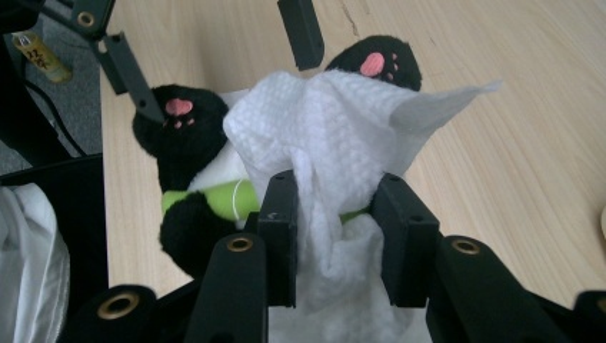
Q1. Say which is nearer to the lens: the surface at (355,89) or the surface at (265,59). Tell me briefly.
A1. It looks like the surface at (355,89) is nearer.

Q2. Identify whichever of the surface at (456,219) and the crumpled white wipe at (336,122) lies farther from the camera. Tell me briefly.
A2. The surface at (456,219) is deeper.

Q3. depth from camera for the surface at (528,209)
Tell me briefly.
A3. Estimated at 267 mm.

